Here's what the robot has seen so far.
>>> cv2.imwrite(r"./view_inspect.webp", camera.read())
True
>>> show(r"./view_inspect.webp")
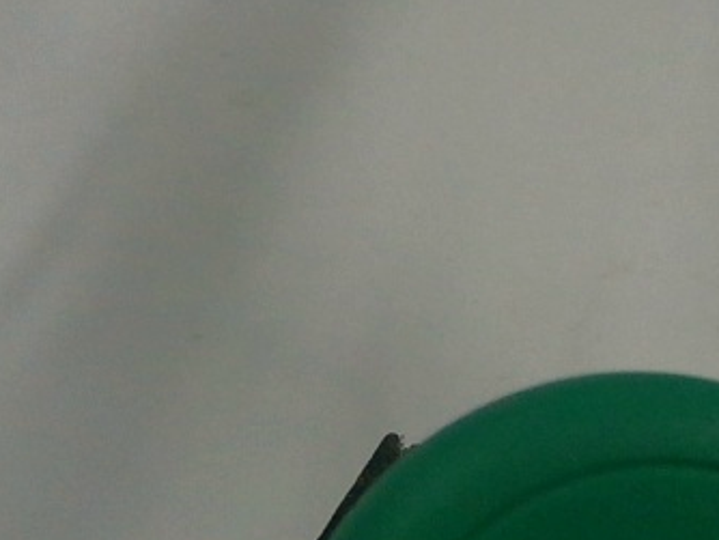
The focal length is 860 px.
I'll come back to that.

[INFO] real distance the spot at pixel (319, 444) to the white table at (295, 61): 15.0 centimeters
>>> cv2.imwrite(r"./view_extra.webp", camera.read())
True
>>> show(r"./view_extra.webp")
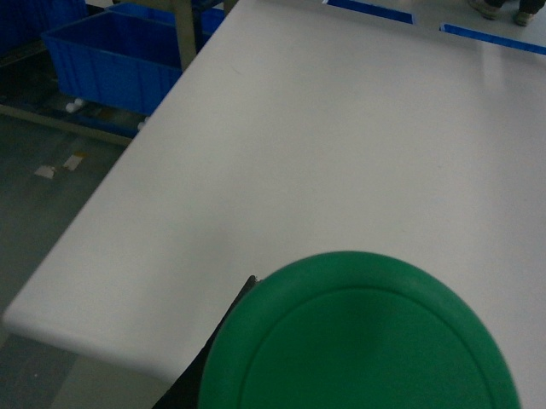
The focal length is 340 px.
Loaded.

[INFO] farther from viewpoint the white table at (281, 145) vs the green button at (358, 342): the white table
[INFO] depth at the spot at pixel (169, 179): 27.5 centimeters
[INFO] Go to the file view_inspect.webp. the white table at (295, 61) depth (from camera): 31.8 centimeters
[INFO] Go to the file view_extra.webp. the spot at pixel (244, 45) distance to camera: 40.6 centimeters
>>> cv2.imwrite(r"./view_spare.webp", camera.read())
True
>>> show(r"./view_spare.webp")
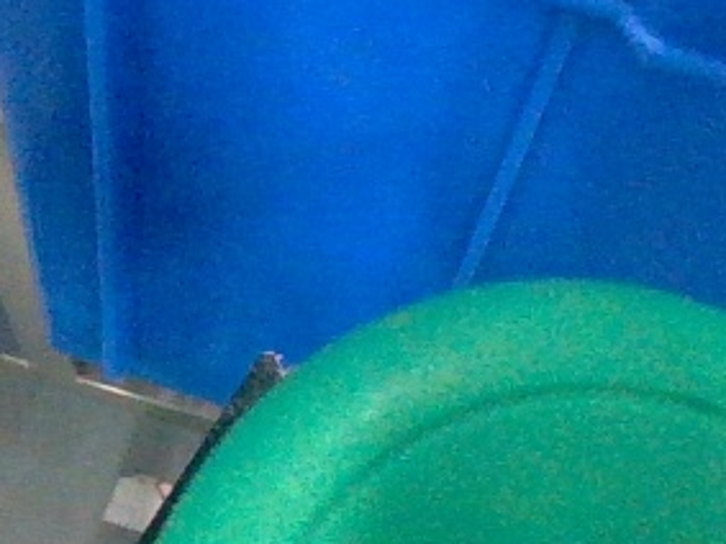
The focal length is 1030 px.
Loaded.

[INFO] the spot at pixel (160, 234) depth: 20.8 centimeters
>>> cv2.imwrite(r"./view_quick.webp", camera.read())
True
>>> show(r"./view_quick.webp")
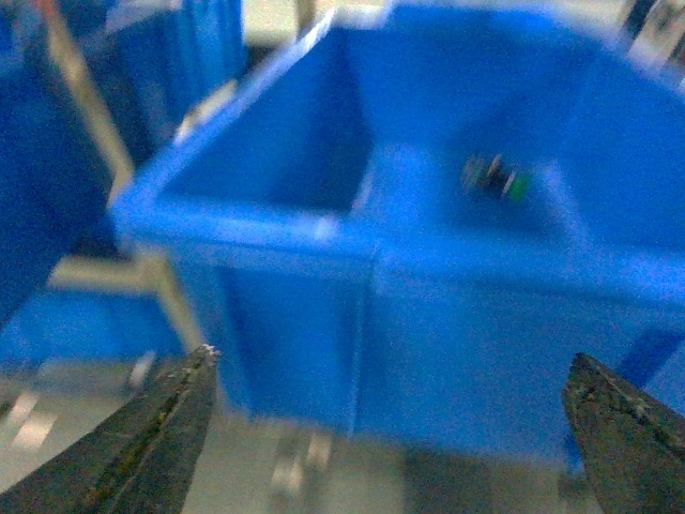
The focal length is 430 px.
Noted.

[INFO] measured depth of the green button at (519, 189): 52.7 centimeters
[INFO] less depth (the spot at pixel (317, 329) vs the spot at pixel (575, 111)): the spot at pixel (317, 329)
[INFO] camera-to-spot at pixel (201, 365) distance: 9.0 centimeters
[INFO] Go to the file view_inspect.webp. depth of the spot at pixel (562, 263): 26.5 centimeters
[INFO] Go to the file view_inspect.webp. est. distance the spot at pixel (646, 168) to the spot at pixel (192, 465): 17.4 centimeters
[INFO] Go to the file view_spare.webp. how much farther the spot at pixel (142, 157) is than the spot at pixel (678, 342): 10.1 centimeters
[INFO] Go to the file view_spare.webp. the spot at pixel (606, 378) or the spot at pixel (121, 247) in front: the spot at pixel (606, 378)
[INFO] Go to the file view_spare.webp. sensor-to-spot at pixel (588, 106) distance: 14.9 centimeters
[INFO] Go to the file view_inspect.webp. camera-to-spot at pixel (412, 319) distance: 25.3 centimeters
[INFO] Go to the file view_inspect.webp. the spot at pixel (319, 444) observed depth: 23.1 centimeters
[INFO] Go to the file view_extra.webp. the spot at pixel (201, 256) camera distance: 23.9 centimeters
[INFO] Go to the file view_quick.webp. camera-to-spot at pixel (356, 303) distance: 19.5 centimeters
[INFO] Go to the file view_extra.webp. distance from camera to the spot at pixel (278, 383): 6.9 centimeters
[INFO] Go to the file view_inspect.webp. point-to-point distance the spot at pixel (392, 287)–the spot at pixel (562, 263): 5.4 centimeters
